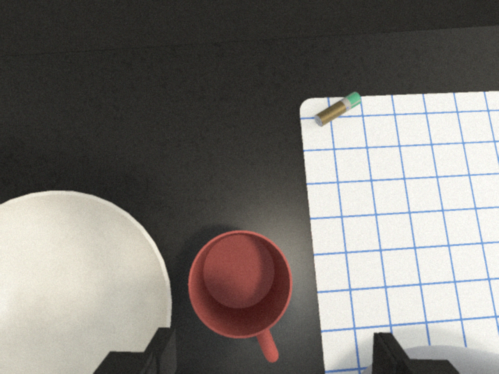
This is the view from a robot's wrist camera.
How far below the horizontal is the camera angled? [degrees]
about 80 deg

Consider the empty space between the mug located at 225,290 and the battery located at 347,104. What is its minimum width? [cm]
about 13.3 centimetres

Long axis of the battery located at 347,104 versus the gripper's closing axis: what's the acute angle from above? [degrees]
about 33 deg

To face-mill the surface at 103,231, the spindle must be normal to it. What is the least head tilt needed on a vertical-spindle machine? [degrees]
about 36 deg

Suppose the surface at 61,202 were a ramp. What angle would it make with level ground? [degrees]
about 63 deg

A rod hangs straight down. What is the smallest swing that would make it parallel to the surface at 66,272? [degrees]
about 90 deg

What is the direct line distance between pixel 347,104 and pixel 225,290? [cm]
about 22.2 centimetres

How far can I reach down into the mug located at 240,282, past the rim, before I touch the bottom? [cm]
about 8.1 centimetres

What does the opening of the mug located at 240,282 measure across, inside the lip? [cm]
about 7.0 centimetres

